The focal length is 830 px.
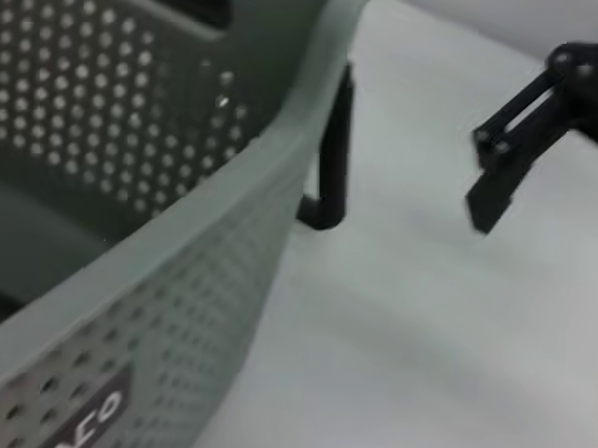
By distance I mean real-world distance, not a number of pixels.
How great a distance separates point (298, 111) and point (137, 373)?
0.280 ft

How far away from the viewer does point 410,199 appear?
536 mm

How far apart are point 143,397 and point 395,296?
237 mm

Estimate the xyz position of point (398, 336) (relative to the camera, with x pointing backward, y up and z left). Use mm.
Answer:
(-422, -57, -51)

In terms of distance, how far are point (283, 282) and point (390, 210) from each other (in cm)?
11.6

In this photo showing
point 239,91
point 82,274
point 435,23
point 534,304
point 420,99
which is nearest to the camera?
point 82,274

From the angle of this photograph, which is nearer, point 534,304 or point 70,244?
point 70,244

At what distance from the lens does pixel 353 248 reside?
1.555 feet

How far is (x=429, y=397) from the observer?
391mm

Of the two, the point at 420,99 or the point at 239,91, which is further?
the point at 420,99

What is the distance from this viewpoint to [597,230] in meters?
0.564

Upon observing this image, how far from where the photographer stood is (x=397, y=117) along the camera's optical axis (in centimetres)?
62.6

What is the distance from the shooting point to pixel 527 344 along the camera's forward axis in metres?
0.445

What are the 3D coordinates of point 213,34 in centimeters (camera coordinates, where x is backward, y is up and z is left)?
(-33.9, 7.5, 3.4)

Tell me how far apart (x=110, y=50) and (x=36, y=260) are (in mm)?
104

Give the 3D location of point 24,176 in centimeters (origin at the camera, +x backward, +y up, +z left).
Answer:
(-41.1, 2.3, 13.4)

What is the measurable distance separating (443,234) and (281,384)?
182mm

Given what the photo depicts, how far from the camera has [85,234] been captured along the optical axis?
408mm

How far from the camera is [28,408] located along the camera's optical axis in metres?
0.174

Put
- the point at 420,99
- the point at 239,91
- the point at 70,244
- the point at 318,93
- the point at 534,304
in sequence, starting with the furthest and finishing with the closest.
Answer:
the point at 420,99 > the point at 534,304 > the point at 70,244 > the point at 239,91 > the point at 318,93

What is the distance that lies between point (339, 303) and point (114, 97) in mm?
152

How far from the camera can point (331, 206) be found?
1.433 feet

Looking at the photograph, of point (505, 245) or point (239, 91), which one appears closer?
point (239, 91)
